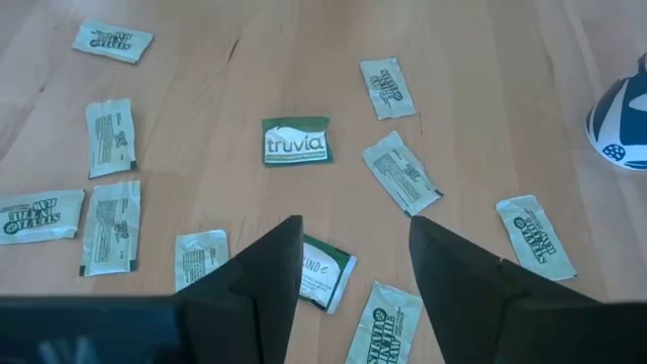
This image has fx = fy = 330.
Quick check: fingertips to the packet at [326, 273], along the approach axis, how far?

8.0 cm.

